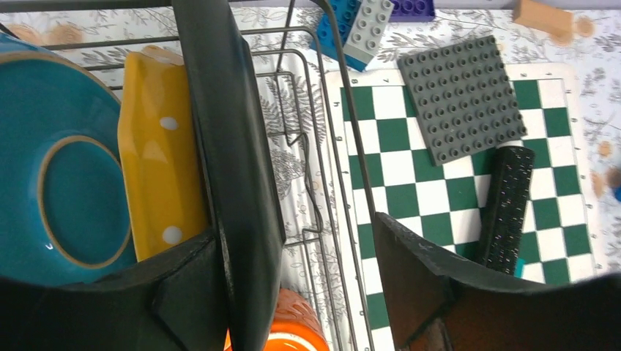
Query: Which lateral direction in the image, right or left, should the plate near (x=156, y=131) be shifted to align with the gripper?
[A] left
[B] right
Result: B
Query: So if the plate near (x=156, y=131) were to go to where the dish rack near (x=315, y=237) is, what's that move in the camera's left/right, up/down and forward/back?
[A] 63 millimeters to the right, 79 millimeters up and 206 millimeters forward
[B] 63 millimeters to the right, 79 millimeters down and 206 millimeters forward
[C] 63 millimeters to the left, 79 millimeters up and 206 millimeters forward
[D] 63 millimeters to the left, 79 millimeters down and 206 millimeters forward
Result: B
